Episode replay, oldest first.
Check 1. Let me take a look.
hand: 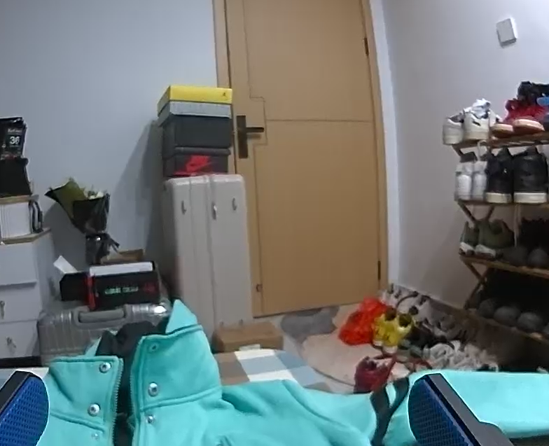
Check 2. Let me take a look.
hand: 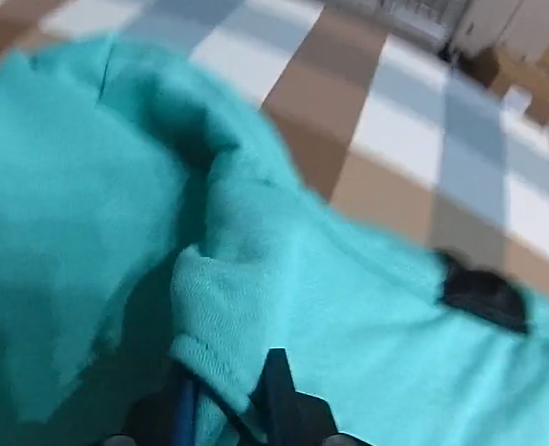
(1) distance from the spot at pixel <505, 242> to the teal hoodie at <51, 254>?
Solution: 27 centimetres
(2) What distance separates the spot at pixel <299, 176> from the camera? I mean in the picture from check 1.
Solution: 220 centimetres
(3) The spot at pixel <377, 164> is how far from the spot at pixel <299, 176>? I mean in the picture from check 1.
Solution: 47 centimetres
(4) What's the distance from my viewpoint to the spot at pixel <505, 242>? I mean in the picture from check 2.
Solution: 26 centimetres
